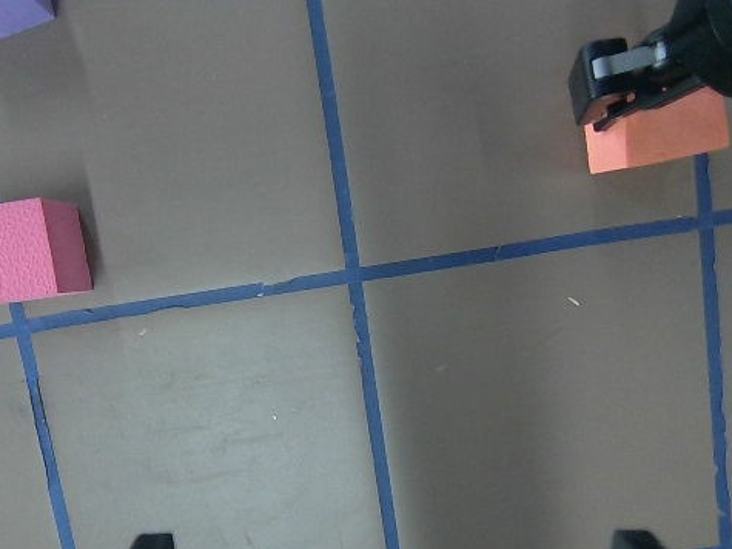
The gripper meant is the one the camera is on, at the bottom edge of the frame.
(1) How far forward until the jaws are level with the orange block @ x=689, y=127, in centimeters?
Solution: 30
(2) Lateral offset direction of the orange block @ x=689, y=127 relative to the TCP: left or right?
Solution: right
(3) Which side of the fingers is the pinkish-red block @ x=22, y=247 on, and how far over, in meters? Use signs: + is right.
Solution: -0.22
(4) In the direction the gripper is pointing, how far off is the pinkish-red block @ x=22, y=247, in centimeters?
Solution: 30
